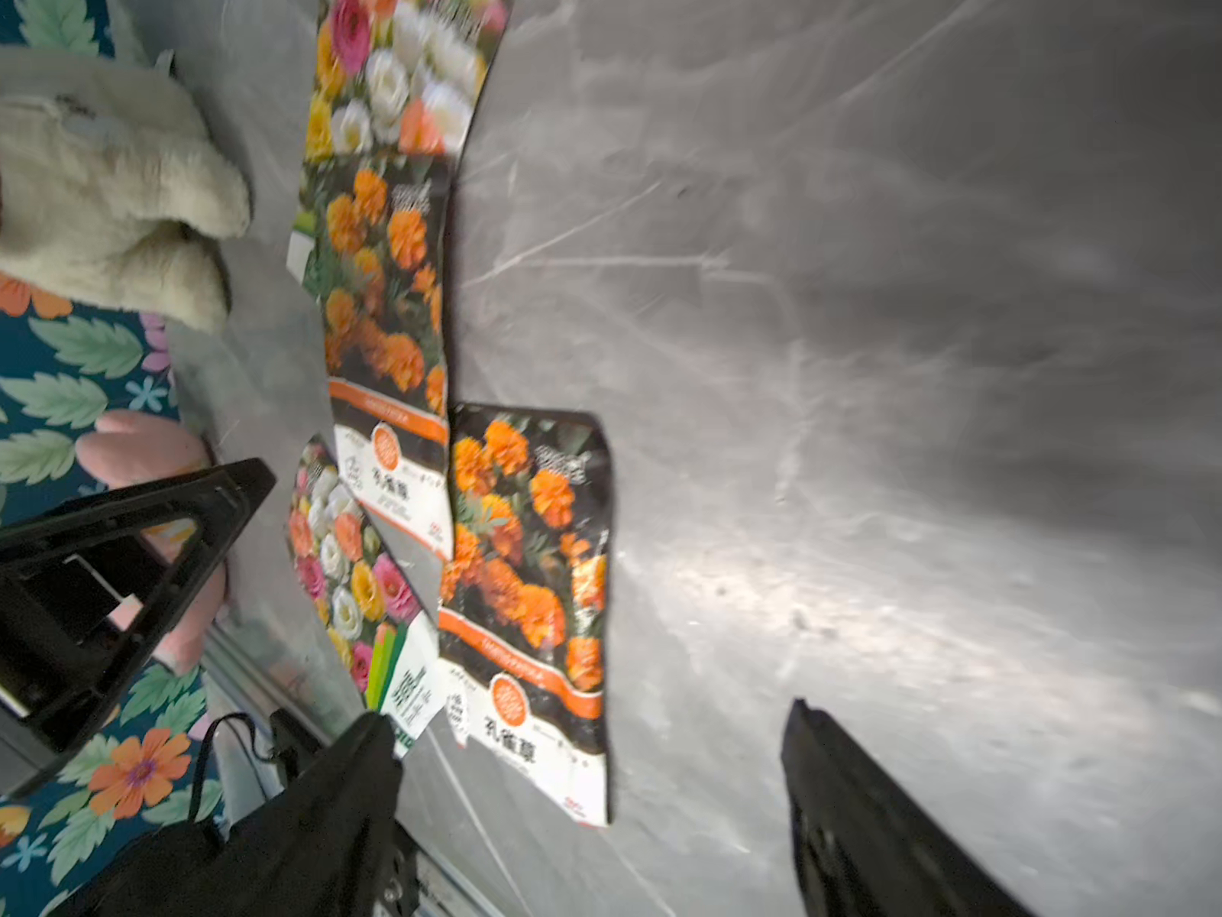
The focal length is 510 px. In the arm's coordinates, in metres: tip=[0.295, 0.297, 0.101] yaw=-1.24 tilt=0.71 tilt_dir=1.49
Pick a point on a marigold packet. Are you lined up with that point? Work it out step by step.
Marigold packet: pixel (522, 613)
Where the gripper would land if it went straight down: (761, 574)
Error right in the picture ≈ -0.105 m
Error up in the picture ≈ -0.046 m
Picture right, in the arm's axes = (cos(yaw), sin(yaw)) = (cos(-1.24), sin(-1.24)) = (0.325, -0.946)
Picture up, in the arm's axes = (-sin(yaw), cos(yaw)) = (0.946, 0.325)
Move = error right · picture right + error up · picture up = -0.105 · (0.325, -0.946) + (-0.046) · (0.946, 0.325) = (-0.078, 0.084) m
New position = tip + move = (0.295, 0.297) + (-0.078, 0.084) = (0.217, 0.381) m
Distance to move = √((-0.078)² + 0.084²) = 0.115 m
Lined up (within 0.02 m)? 0.115 ≥ 0.02, so no
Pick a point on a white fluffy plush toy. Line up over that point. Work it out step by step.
White fluffy plush toy: pixel (43, 160)
Where the gripper would land if it went straight down: (761, 574)
Error right in the picture ≈ -0.355 m
Error up in the picture ≈ 0.154 m
Picture right, in the arm's axes = (cos(yaw), sin(yaw)) = (cos(-1.24), sin(-1.24)) = (0.325, -0.946)
Picture up, in the arm's axes = (-sin(yaw), cos(yaw)) = (0.946, 0.325)
Move = error right · picture right + error up · picture up = -0.355 · (0.325, -0.946) + 0.154 · (0.946, 0.325) = (0.030, 0.386) m
New position = tip + move = (0.295, 0.297) + (0.030, 0.386) = (0.325, 0.683) m
Distance to move = √(0.030² + 0.386²) = 0.387 m
Lined up to begin with (within 0.02 m)? 0.387 ≥ 0.02, so no
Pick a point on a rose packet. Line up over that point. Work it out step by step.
Rose packet: pixel (379, 625)
Where the gripper would land if it went straight down: (761, 574)
Error right in the picture ≈ -0.229 m
Error up in the picture ≈ -0.096 m
Picture right, in the arm's axes = (cos(yaw), sin(yaw)) = (cos(-1.24), sin(-1.24)) = (0.325, -0.946)
Picture up, in the arm's axes = (-sin(yaw), cos(yaw)) = (0.946, 0.325)
Move = error right · picture right + error up · picture up = -0.229 · (0.325, -0.946) + (-0.096) · (0.946, 0.325) = (-0.165, 0.185) m
New position = tip + move = (0.295, 0.297) + (-0.165, 0.185) = (0.130, 0.482) m
Distance to move = √((-0.165)² + 0.185²) = 0.248 m
Lined up to begin with (within 0.02 m)? 0.248 ≥ 0.02, so no
